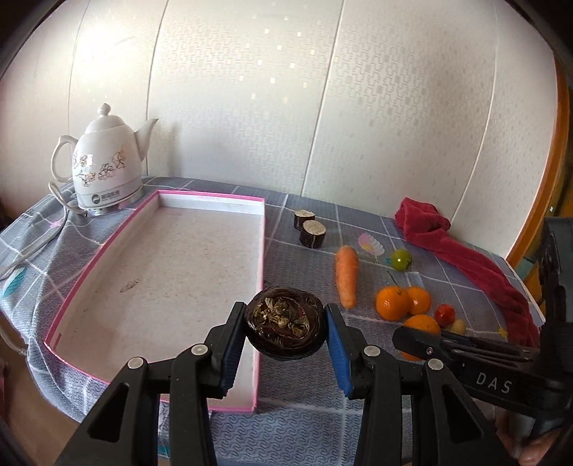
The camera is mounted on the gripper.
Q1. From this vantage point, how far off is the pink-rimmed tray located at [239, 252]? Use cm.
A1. 27.0 cm

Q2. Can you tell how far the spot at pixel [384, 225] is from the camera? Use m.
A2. 0.419 m

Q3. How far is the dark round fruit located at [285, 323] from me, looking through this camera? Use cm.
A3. 10.0 cm

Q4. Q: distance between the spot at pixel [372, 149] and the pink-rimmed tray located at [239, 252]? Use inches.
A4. 13.0 in

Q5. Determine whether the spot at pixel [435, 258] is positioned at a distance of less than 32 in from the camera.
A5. yes

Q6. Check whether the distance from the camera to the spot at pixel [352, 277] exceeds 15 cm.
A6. yes

